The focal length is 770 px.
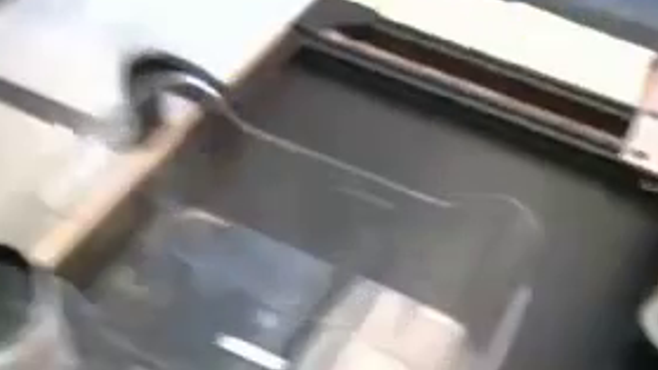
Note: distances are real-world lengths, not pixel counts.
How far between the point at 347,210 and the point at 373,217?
2.0cm

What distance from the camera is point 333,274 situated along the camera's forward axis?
1.699 ft

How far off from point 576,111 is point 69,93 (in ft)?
4.86

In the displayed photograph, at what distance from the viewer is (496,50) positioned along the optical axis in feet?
2.34

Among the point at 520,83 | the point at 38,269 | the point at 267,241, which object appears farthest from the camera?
the point at 520,83

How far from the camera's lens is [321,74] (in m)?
0.68

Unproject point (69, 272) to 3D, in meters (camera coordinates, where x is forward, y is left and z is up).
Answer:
(0.471, 0.164, -0.055)

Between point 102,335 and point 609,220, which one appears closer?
point 102,335

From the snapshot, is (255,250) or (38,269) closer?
(38,269)

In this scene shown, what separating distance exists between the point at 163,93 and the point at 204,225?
0.12 meters

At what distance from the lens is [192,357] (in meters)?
0.46

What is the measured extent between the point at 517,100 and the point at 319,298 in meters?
0.27

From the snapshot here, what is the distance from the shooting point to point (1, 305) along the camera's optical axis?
29.0 cm

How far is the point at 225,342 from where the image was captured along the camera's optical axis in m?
0.47

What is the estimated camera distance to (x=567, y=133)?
24.80 inches

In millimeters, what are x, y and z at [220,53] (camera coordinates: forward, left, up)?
(2036, 285, 337)

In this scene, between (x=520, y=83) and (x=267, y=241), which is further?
(x=520, y=83)

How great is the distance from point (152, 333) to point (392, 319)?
0.508 ft

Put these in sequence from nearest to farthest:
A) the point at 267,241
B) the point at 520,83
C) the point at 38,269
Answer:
the point at 38,269 < the point at 267,241 < the point at 520,83

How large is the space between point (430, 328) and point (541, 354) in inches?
2.85

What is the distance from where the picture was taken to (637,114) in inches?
25.33

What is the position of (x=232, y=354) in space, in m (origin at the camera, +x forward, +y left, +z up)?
(0.466, 0.061, -0.106)

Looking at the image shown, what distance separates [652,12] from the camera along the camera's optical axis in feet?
6.51
